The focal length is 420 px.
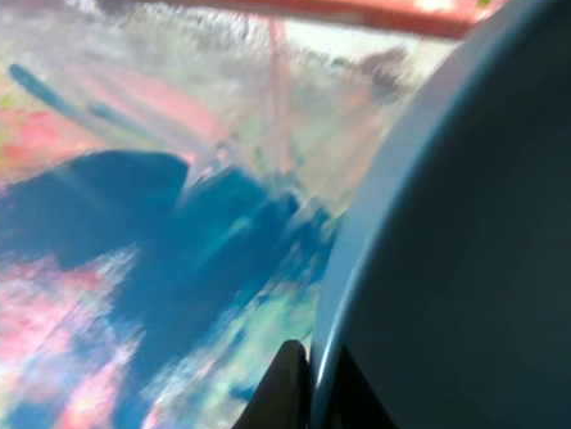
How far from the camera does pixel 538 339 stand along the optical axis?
13.5 centimetres

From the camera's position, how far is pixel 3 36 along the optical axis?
1.039 feet

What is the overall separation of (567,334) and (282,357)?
113 mm

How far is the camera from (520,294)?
12.9cm

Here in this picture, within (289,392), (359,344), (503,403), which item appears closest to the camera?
(289,392)

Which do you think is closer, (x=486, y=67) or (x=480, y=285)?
(x=486, y=67)

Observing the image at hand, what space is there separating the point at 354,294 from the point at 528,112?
0.078 meters

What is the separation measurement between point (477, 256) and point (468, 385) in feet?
0.148

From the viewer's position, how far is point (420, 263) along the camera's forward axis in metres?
0.117

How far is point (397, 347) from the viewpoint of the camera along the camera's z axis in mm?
121

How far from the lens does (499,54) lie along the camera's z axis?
7.0cm

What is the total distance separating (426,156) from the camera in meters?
0.072

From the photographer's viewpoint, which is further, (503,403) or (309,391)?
(503,403)

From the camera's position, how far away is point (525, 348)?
0.443 ft

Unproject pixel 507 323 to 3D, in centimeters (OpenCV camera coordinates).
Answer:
(7.2, 3.5, 13.1)

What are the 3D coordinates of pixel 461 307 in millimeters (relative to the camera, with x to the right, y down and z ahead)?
(54, 29, 126)

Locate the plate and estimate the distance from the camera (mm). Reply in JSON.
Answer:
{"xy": [542, 239], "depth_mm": 126}
